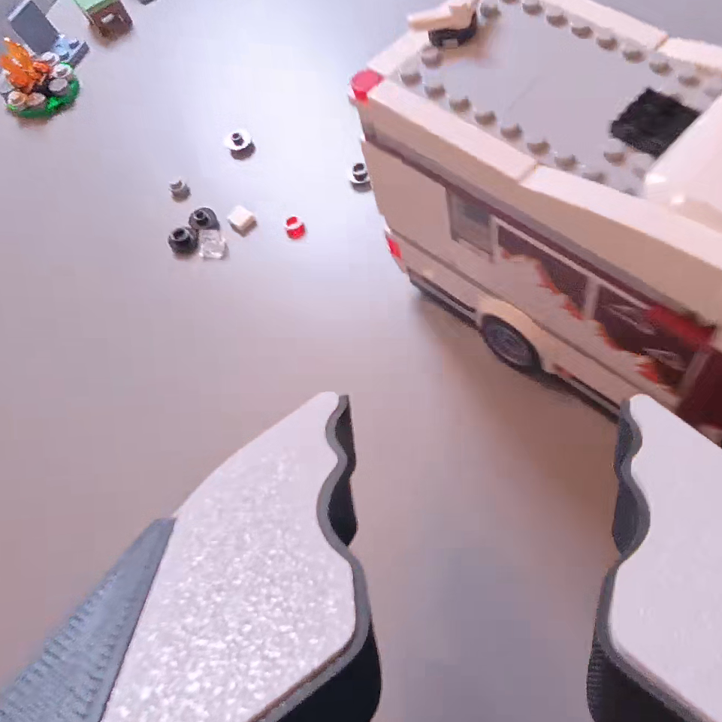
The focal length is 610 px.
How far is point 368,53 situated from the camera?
0.297m

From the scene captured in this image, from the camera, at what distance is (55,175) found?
30.1 cm

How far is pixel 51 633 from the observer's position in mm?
199

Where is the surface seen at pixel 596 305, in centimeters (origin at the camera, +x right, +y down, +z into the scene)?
(6.1, -1.4, 14.8)

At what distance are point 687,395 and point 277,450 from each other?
0.336 feet

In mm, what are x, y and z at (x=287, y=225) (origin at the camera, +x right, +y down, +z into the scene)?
(-24, -50, 254)

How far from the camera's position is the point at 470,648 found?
0.163 metres

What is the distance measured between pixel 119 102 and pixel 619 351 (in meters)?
0.258

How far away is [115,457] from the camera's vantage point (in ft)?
0.737

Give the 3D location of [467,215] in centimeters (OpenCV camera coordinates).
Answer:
(3.0, -3.8, 16.5)

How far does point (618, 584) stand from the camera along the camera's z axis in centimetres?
7.1

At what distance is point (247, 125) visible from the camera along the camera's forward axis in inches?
11.45

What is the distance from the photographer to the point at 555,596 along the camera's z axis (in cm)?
16.4

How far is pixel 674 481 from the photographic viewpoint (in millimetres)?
89
